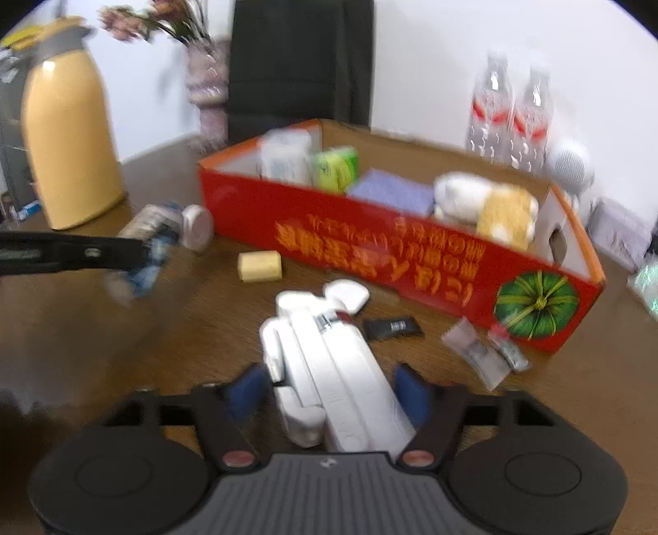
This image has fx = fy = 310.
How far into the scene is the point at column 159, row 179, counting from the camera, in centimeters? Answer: 40.5
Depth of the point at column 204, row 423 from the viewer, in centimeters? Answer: 6.8
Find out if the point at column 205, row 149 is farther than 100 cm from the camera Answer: no
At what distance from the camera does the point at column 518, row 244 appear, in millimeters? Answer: 229
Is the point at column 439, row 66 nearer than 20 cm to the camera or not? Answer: no
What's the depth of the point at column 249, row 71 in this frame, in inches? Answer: 16.3
